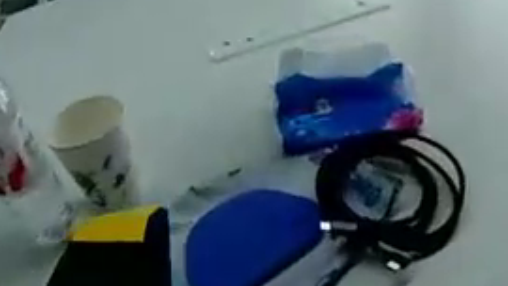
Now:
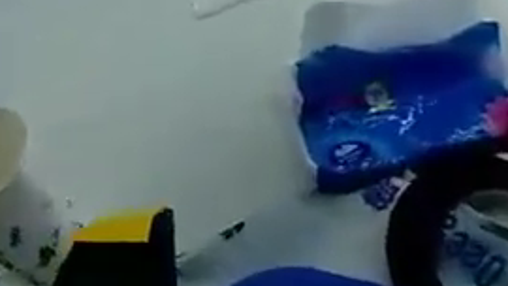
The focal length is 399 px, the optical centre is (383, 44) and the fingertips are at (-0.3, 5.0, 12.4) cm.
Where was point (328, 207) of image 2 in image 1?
[288, 163]
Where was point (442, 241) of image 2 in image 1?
[348, 179]
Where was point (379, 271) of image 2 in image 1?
[311, 193]
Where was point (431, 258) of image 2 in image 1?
[341, 187]
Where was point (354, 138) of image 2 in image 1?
[306, 127]
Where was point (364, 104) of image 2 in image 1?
[315, 110]
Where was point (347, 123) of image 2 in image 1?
[304, 119]
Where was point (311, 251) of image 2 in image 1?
[276, 182]
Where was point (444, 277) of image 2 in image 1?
[346, 197]
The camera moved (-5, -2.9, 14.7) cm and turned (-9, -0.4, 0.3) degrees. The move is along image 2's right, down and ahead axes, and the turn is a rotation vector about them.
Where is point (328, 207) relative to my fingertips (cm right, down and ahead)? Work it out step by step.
Same point in image 1: (288, 163)
Lens distortion: large, but it mostly cancels out here
Without the rotation = (288, 163) rotated by (9, 0.4, -0.3) degrees = (294, 98)
Disparity in y = 98 - 207 = -109 px
Pixels from centre = 98 - 44 = 54 px
Depth = (focal length × move down - pixels from centre × move ahead) / disparity = (399 × (-2.9) - 54 × 14.7) / (-109) = (-1157.1 - 793.8) / (-109) = -1950.9 / (-109) = 17.9 cm
Right of the camera ≈ -2.7 cm
Down from the camera ≈ 7.8 cm
Offset = (right, down, depth) - fingertips = (-2.7, 7.8, 17.9) - (-0.3, 5.0, 12.4) = (-2.4, 2.8, 5.5) cm
Between the fingers? no
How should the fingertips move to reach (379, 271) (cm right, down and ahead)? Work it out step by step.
Same point in image 1: (311, 193)
Lens distortion: large, but it mostly cancels out here
Without the rotation = (311, 193) rotated by (9, 0.4, -0.3) degrees = (318, 125)
Disparity in y = 125 - 271 = -146 px
Pixels from centre = 125 - 44 = 81 px
Depth = (focal length × move down - pixels from centre × move ahead) / disparity = (399 × (-2.9) - 81 × 14.7) / (-146) = (-1157.1 - 1190.7) / (-146) = -2347.8 / (-146) = 16.1 cm
Right of the camera ≈ -0.2 cm
Down from the camera ≈ 10.4 cm
Offset = (right, down, depth) - fingertips = (-0.2, 10.4, 16.1) - (-0.3, 5.0, 12.4) = (0.1, 5.4, 3.7) cm
Between the fingers? no
